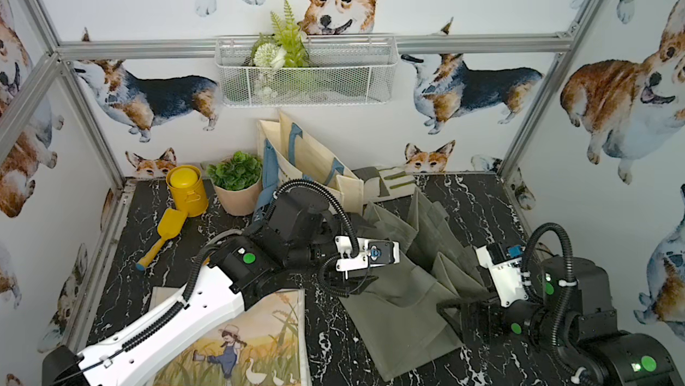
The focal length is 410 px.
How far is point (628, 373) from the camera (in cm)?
42.4
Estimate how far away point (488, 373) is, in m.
0.869
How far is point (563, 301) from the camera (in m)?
0.496
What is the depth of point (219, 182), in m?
1.052
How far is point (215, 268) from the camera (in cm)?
50.0
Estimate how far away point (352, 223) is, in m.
0.621
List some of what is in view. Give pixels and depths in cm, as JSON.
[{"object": "yellow-handled canvas bag", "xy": [260, 360], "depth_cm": 85.0}, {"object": "green succulent plant", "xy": [241, 171], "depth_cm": 105.0}]
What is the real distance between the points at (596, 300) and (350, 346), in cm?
52.5
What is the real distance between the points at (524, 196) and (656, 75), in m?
0.488
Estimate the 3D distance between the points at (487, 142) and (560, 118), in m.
0.206
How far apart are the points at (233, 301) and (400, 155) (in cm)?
89.4
